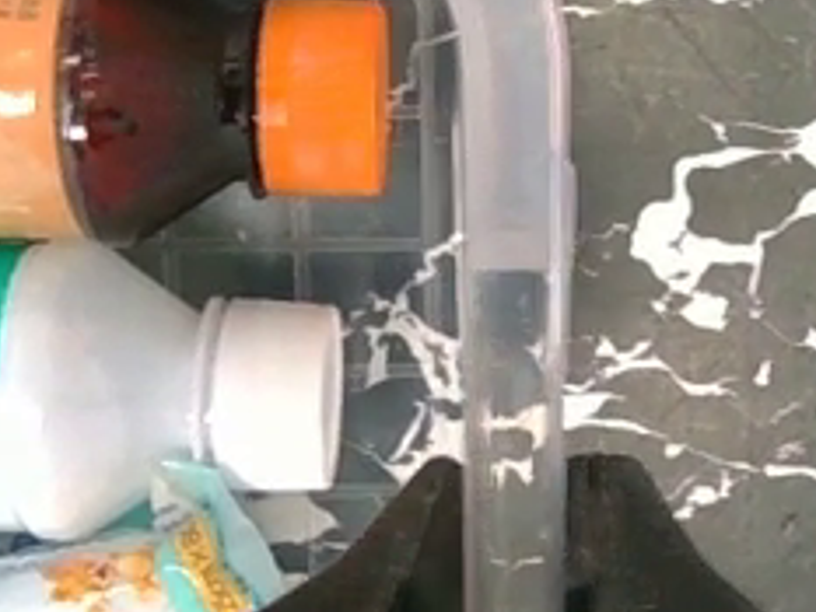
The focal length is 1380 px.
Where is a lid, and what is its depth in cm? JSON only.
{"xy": [320, 64], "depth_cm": 18.8}
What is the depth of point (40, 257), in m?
0.191
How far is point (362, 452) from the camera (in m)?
0.242
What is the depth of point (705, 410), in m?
0.244
